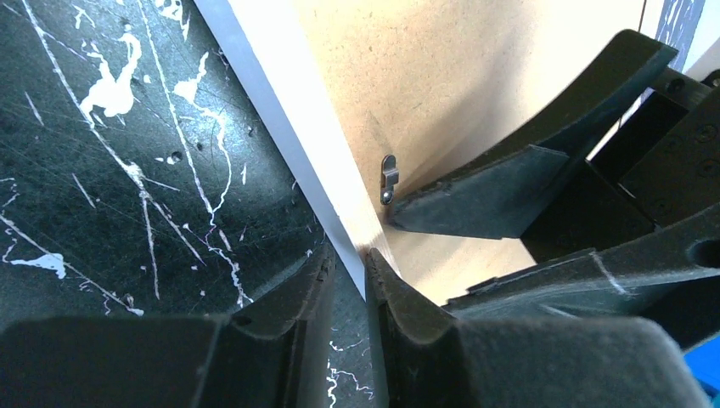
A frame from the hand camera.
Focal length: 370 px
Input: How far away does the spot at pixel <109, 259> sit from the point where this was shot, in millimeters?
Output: 104 mm.
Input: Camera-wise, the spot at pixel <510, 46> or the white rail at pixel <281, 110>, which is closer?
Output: The white rail at pixel <281, 110>.
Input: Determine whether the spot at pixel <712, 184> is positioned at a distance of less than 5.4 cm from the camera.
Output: No.
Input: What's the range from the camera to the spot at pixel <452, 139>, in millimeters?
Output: 172 mm.
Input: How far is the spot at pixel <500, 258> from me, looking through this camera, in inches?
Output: 10.7 in.
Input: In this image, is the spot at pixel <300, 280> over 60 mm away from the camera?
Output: Yes.
